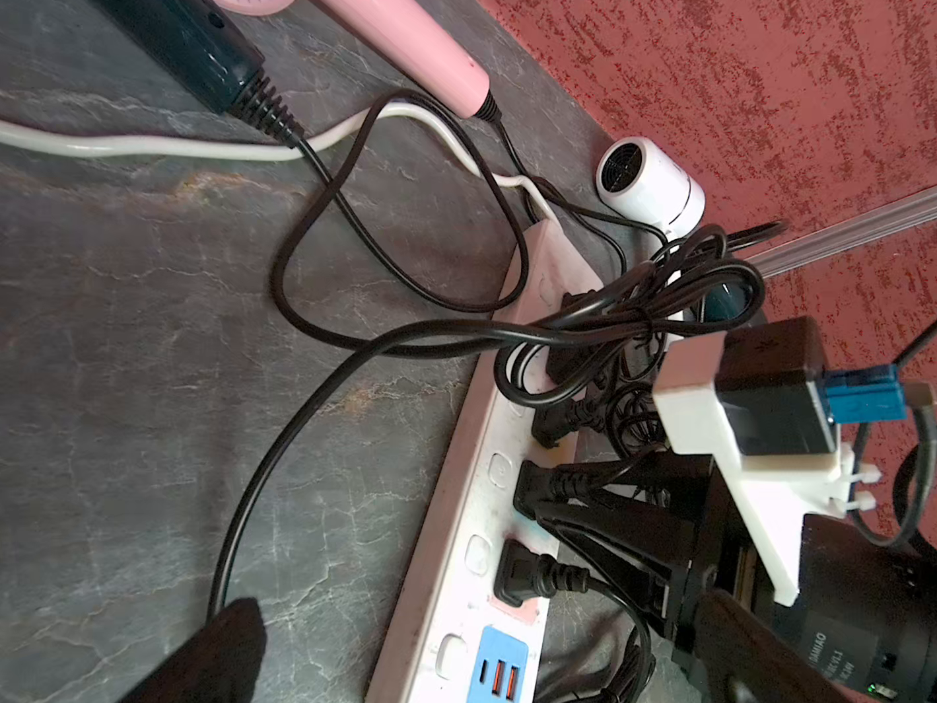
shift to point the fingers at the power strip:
1.1 centimeters to the left, then 11.2 centimeters down
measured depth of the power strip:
19.4 centimeters
